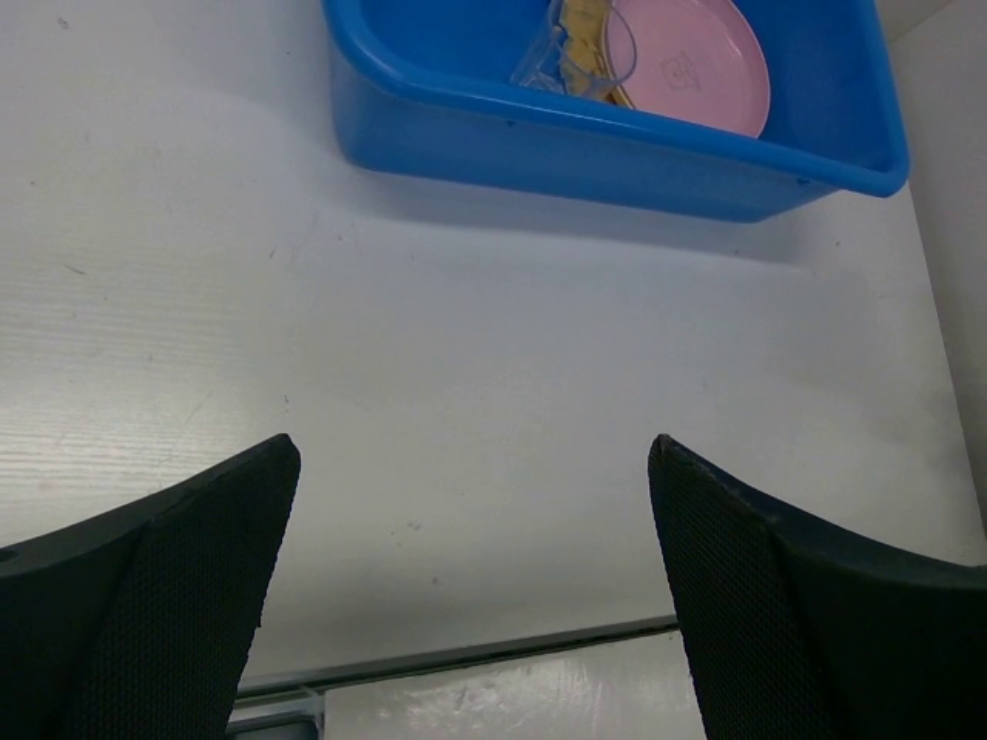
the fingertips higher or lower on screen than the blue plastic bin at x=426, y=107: Lower
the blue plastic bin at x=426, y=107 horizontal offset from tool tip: Left by 37 mm
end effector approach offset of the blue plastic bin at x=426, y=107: 273 mm
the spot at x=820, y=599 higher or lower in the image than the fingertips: Lower
